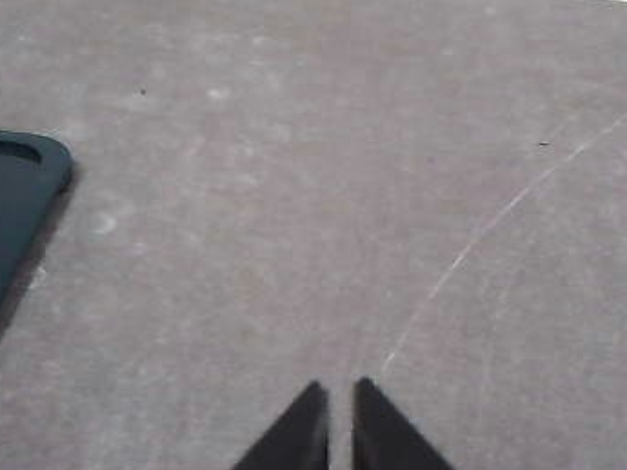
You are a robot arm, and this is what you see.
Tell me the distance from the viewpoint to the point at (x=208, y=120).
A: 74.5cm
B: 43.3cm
B
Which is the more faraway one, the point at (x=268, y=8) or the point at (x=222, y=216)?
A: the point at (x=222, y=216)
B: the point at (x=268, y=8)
B
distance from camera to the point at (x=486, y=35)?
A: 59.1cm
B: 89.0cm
A
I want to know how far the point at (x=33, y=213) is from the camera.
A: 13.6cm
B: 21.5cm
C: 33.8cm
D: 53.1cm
C
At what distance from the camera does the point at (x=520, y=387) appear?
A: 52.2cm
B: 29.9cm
B
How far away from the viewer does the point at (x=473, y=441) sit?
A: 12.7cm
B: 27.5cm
B
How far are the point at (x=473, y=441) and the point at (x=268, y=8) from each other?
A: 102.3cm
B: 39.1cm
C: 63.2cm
B
